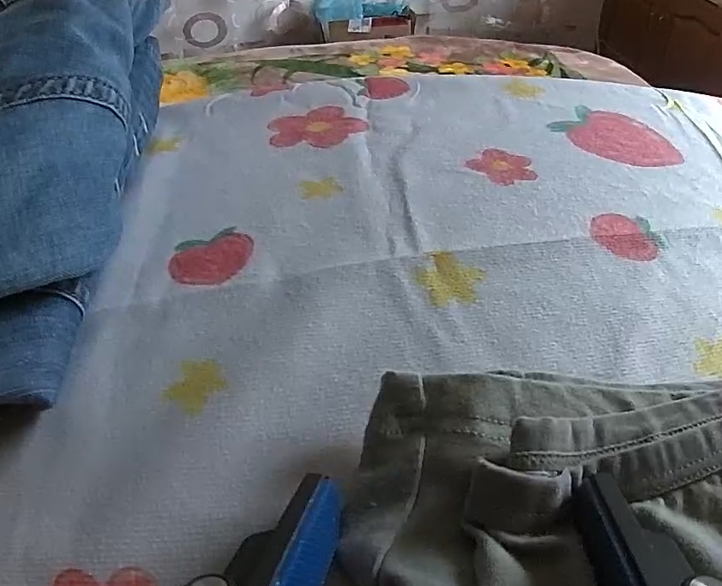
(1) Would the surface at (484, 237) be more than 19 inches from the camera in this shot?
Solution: no
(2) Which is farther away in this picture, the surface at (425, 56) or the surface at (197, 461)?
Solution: surface at (425, 56)
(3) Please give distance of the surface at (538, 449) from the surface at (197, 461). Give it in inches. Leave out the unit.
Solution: 3.5
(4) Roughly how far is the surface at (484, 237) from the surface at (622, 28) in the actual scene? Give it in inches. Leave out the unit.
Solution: 82.8
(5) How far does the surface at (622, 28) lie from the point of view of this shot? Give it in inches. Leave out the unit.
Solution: 68.6
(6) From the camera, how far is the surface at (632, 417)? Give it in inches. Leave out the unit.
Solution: 4.6
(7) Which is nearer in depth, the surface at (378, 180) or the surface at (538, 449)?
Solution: surface at (538, 449)
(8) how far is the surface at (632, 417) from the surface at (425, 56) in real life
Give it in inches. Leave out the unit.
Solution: 48.9
